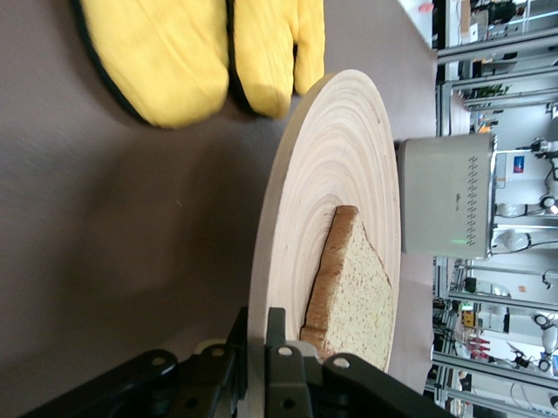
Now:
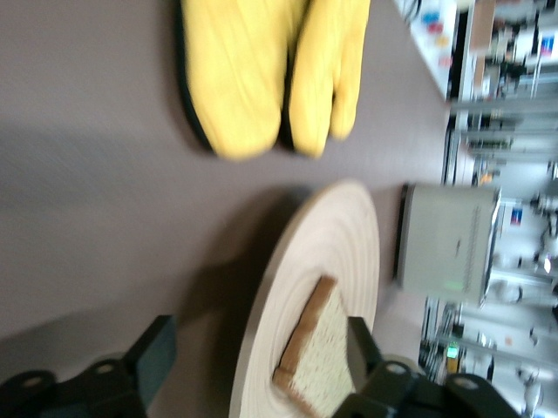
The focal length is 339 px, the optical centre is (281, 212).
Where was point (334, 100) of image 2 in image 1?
[296, 53]
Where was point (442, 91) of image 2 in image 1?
[426, 40]
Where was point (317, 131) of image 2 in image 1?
[276, 84]
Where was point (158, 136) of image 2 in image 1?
[65, 107]
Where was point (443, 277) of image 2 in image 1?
[446, 233]
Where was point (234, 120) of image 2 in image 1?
[163, 79]
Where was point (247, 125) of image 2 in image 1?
[181, 85]
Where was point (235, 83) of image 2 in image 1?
[156, 33]
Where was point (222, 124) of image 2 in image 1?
[147, 84]
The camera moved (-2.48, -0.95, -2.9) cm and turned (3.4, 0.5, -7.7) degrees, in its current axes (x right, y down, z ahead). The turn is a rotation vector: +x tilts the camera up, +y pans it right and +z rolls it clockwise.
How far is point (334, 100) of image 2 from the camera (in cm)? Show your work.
Match in image 1: (296, 53)
Lens distortion: small
Without the rotation = (296, 53) rotated by (-3.4, -0.5, 7.7) degrees = (312, 80)
Parallax in x = 312 - 334 = -22 px
Pixels from centre = 312 - 281 = 31 px
Depth = (focal length * move right - pixels from centre * move ahead) / parallax = (339 * (-2.48) - 31 * (-2.9)) / (-22) = (-840.72 - (-89.9)) / (-22) = -750.82 / (-22) = 34.1 cm
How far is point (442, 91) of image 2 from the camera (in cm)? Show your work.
Match in image 1: (426, 40)
Lens distortion: small
Without the rotation = (426, 40) rotated by (-3.4, -0.5, 7.7) degrees = (439, 85)
Parallax in y = 85 - 91 = -6 px, too small to triangulate
Depth by eye ~ 109.4 cm
